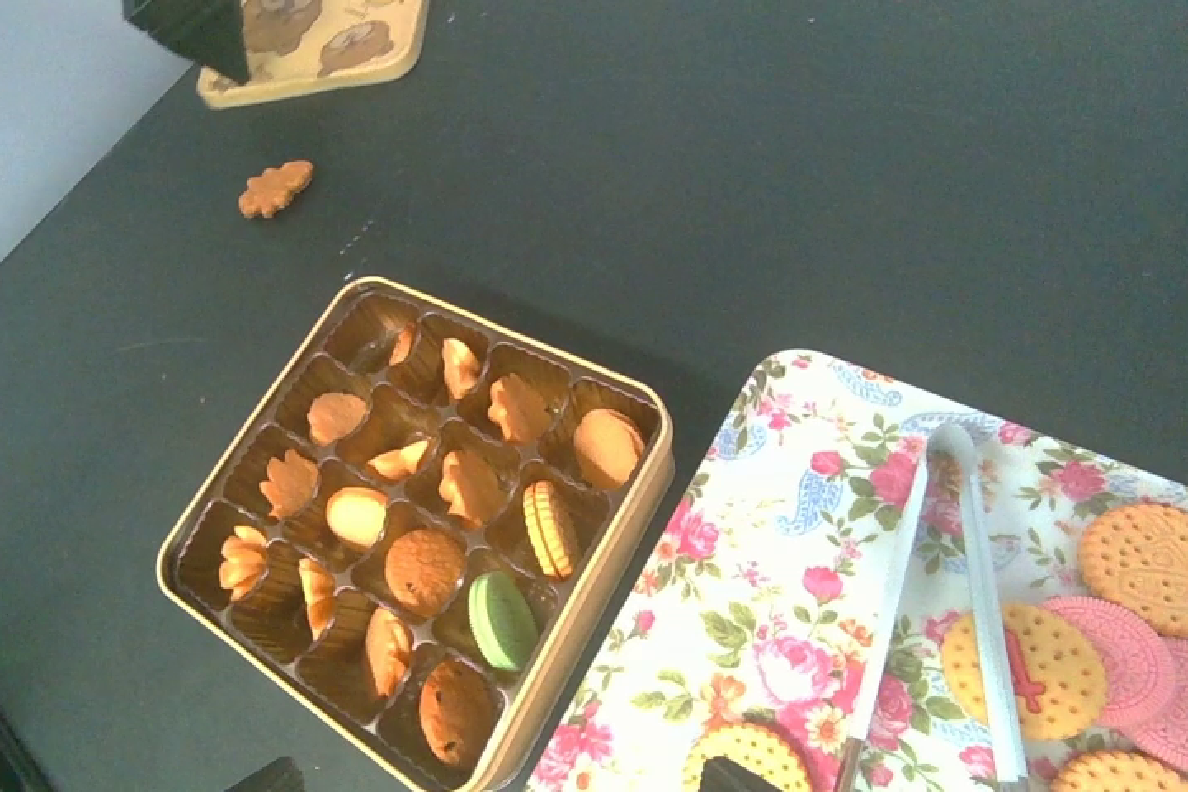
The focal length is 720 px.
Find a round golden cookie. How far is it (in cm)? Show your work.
Position in the image: (1140, 537)
Edge pixels: (1137, 505), (1137, 612)
Apparent span = 612 - 505 = 107 px
Actual span ≈ 4.1 cm
Distance from the camera = focal length × actual span / apparent span = 720 × 4.1 / 107 = 27.6 cm
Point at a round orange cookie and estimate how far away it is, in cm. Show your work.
Position in the image: (751, 738)
Edge pixels: (688, 757), (799, 757)
Apparent span = 799 - 688 = 111 px
Actual span ≈ 4.1 cm
Distance from the camera = focal length × actual span / apparent span = 720 × 4.1 / 111 = 26.6 cm
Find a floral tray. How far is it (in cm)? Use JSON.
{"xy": [736, 642], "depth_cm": 29.7}
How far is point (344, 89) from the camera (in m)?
0.523
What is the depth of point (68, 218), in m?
0.547
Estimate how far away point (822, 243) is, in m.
0.368
